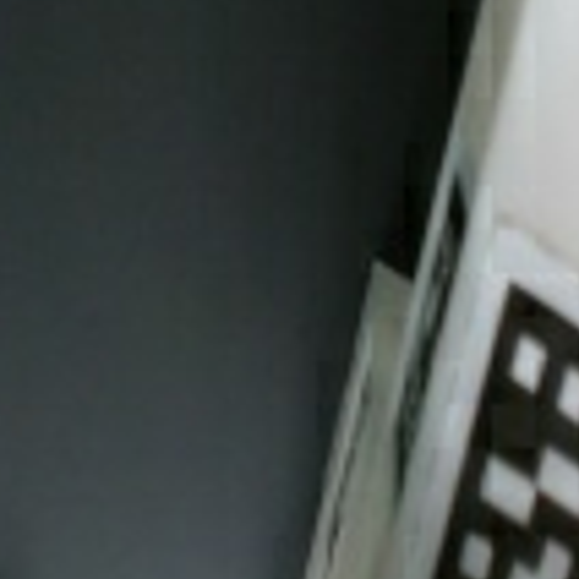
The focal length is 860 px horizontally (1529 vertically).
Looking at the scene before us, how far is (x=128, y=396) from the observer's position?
0.633ft

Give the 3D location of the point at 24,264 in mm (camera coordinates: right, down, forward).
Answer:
(-56, -3, 191)

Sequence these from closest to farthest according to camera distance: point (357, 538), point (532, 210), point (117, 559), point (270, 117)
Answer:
point (532, 210) < point (357, 538) < point (270, 117) < point (117, 559)

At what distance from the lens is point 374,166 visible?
17.8 centimetres

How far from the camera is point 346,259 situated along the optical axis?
0.18 meters

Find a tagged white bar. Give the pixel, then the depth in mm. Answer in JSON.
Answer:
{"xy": [570, 477], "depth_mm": 80}

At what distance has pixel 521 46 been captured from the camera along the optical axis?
0.07m

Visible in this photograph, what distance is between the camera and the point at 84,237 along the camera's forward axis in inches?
7.41

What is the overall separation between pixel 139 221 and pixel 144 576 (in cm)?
4.7

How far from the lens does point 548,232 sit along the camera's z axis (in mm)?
76

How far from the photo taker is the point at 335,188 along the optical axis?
180 mm

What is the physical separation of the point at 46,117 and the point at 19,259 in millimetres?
19

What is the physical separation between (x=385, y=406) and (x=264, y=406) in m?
0.07

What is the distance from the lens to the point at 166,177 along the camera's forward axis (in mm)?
184

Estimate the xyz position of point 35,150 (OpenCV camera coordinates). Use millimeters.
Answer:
(-52, -16, 186)

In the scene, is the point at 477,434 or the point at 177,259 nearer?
the point at 477,434

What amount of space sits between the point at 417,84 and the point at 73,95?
0.231 feet

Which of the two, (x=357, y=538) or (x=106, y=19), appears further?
(x=106, y=19)
